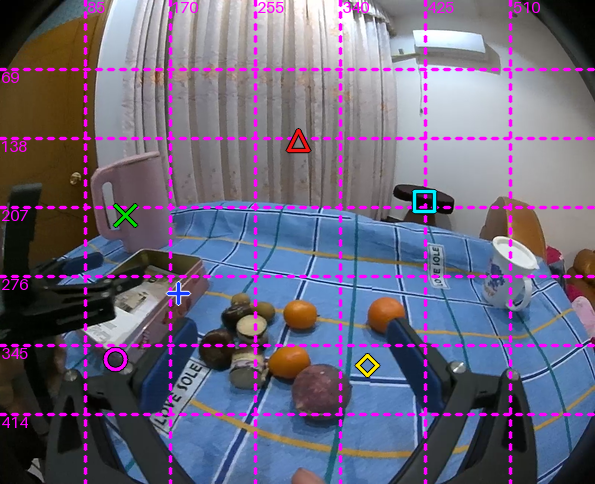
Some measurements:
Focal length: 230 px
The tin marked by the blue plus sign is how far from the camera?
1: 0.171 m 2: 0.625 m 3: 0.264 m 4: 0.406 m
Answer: 3
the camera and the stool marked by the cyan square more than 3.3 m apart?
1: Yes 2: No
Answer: 2
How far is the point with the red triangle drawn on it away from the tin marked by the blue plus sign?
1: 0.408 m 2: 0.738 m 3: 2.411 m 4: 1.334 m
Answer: 4
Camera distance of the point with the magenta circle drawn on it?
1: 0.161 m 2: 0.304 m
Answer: 1
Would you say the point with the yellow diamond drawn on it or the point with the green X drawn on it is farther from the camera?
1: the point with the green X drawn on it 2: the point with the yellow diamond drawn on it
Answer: 1
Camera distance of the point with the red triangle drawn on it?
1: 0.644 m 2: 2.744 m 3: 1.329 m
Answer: 3
